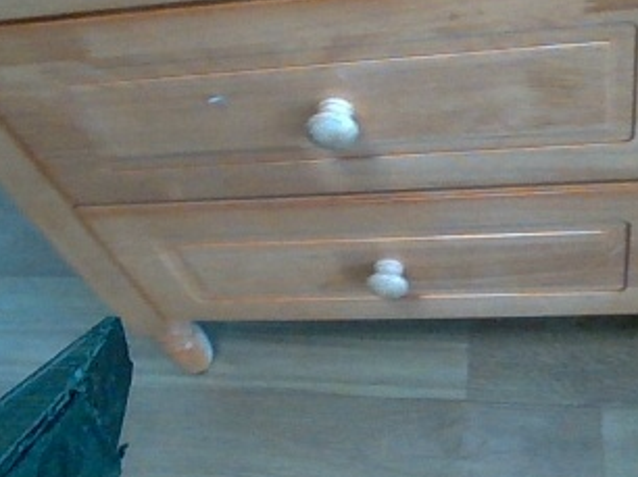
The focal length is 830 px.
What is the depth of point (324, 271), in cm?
54.5
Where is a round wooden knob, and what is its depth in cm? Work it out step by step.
Position in the image: (334, 130)
Edge pixels: (333, 98), (333, 151)
Span in pixels = 151 − 98 = 53 px
Actual span ≈ 2.6 cm
Depth = focal length × actual span / span in pixels = 830 × 2.6 / 53 = 40.7 cm
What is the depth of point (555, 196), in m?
0.456
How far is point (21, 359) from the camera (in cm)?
75.7
